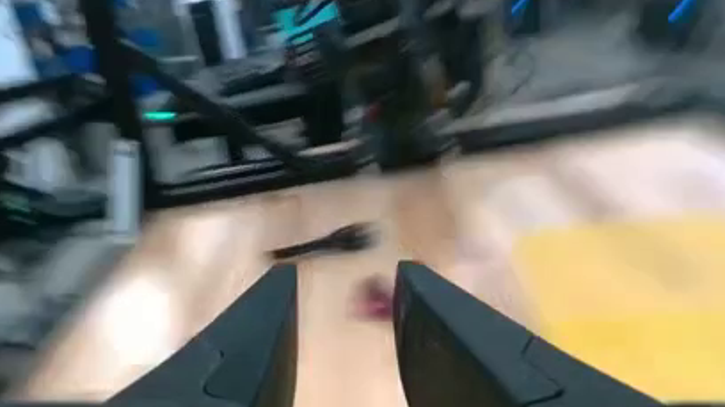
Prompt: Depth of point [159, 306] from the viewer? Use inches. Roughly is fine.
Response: Its depth is about 21 in.

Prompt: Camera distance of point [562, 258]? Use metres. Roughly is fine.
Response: Roughly 0.49 m.

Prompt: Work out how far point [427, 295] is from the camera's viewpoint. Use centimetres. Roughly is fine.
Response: Close to 9 cm.

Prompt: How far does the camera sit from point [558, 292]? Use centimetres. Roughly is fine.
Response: Roughly 45 cm from the viewpoint.

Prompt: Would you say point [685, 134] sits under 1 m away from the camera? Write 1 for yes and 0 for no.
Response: 1

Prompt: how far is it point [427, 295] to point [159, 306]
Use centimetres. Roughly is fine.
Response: My estimate is 48 cm.

